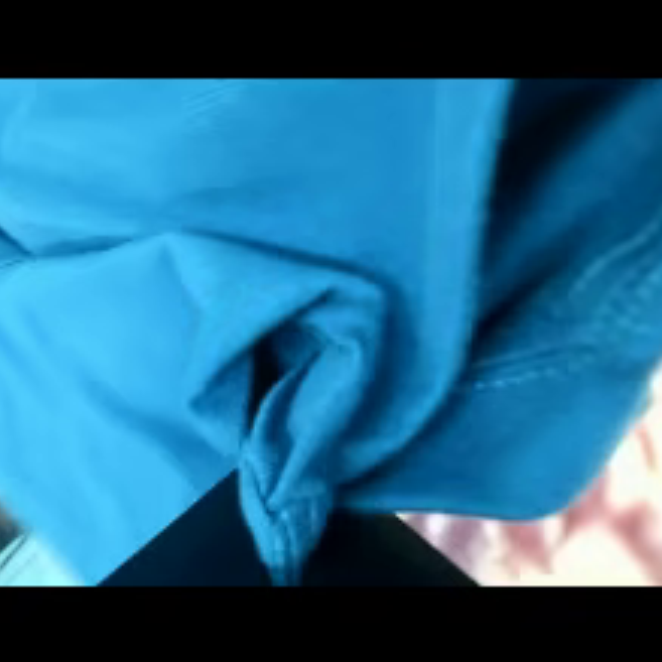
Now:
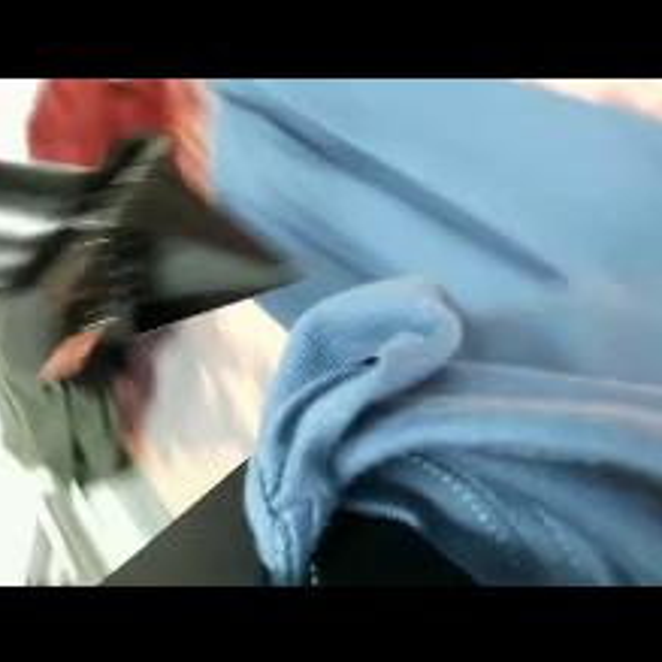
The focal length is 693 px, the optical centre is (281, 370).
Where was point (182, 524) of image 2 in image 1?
on the gripper
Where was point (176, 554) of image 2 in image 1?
on the gripper
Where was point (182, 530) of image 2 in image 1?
on the gripper
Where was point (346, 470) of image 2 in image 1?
moved
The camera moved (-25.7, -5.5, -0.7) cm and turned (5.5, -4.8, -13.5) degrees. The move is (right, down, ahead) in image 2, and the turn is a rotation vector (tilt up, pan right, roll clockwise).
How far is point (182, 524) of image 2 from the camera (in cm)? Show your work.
Same point in image 1: it moves with the camera, so can't triangulate
Depth ≈ 14.1 cm
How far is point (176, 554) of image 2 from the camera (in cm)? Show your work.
Same point in image 1: it moves with the camera, so can't triangulate
Depth ≈ 13.0 cm
